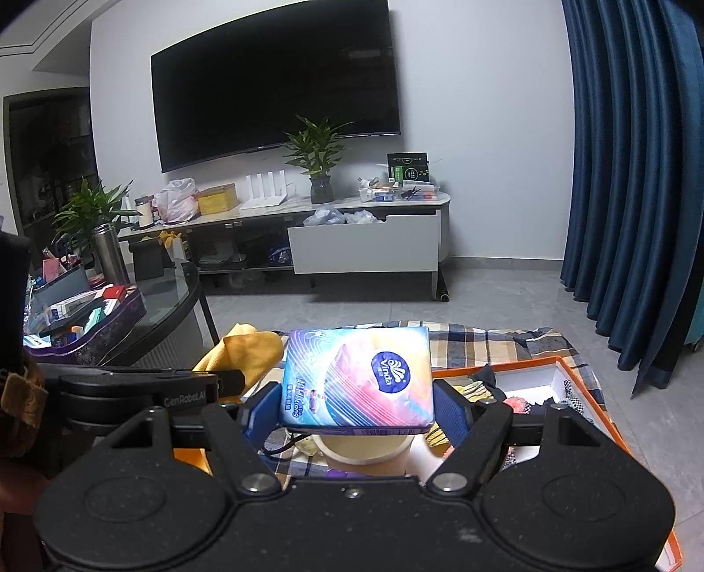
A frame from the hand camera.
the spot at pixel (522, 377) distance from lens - 38.9 cm
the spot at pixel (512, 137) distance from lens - 133.4 cm
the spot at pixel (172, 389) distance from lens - 11.7 cm
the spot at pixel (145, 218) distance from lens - 150.4 cm
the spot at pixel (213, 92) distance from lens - 137.2 cm
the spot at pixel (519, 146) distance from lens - 134.6 cm
